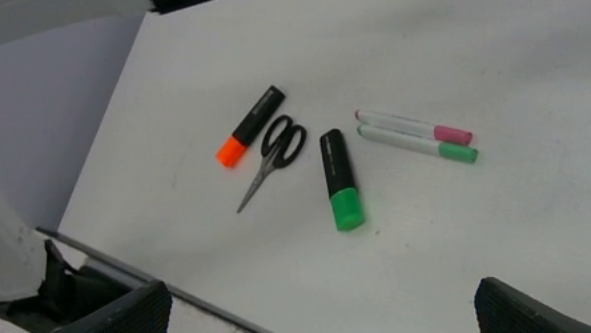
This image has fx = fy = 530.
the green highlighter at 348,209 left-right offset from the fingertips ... Right by 1.9 centimetres.
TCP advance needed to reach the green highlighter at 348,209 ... 21.8 centimetres.
